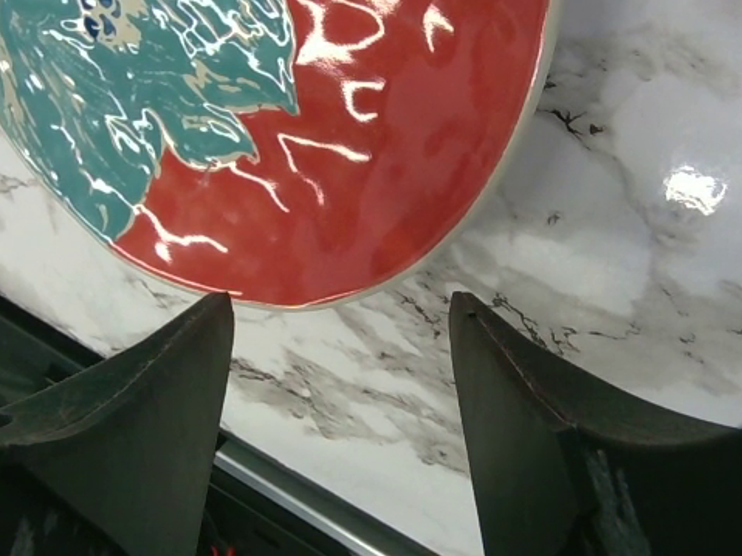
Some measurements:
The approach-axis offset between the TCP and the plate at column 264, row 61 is 0.082 m.
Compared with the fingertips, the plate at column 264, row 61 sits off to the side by 0.025 m left.
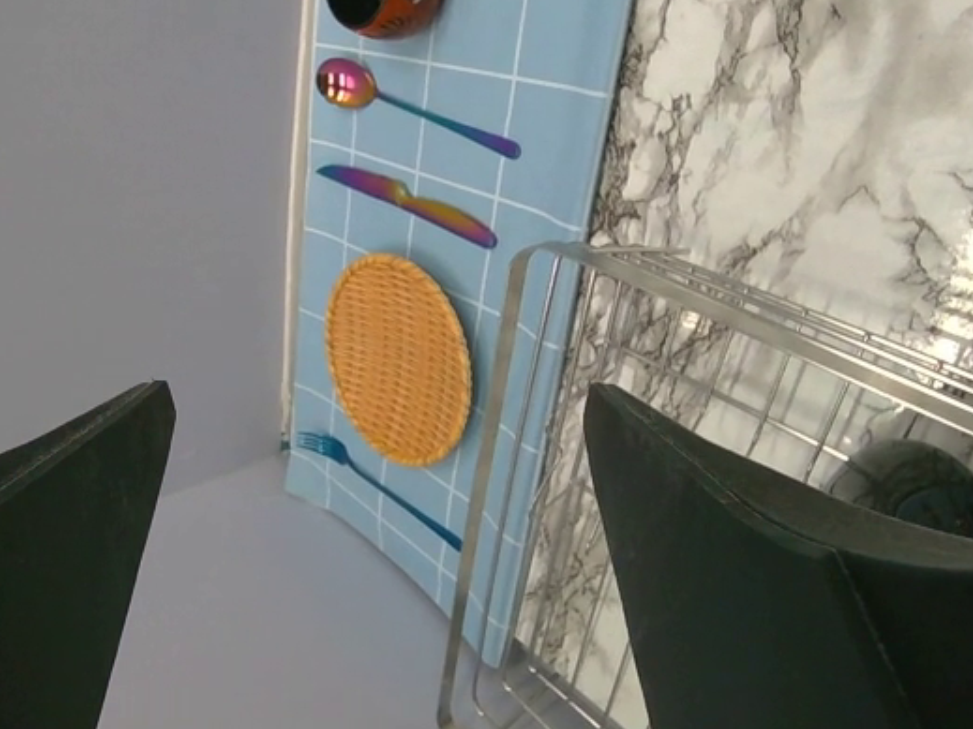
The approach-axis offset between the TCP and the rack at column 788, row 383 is 0.139 m.
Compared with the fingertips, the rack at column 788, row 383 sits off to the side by 0.211 m right.
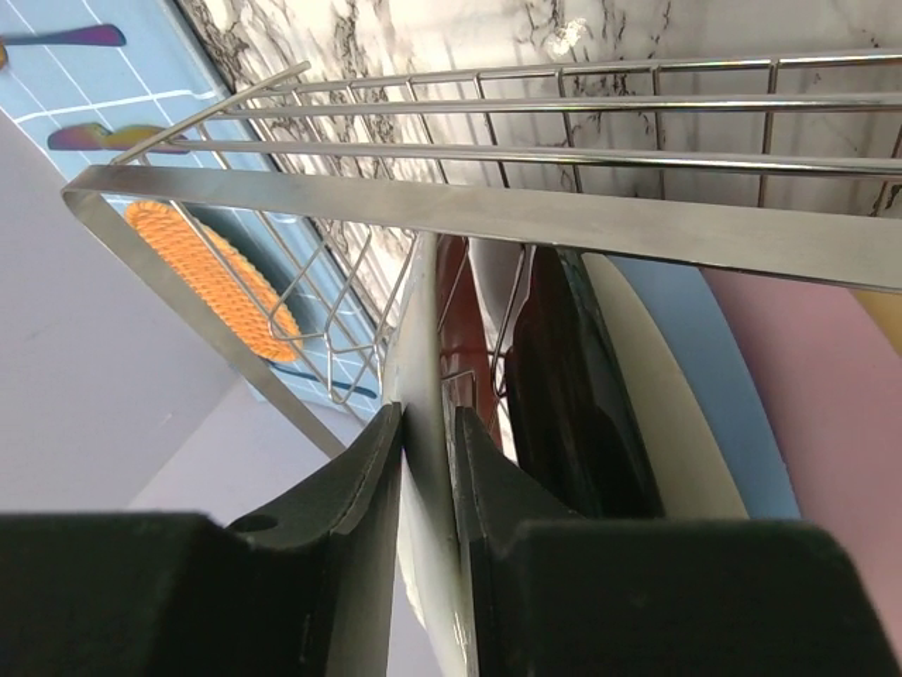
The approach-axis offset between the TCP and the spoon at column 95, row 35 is 0.261 m.
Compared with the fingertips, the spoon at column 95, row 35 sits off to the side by 0.203 m left.
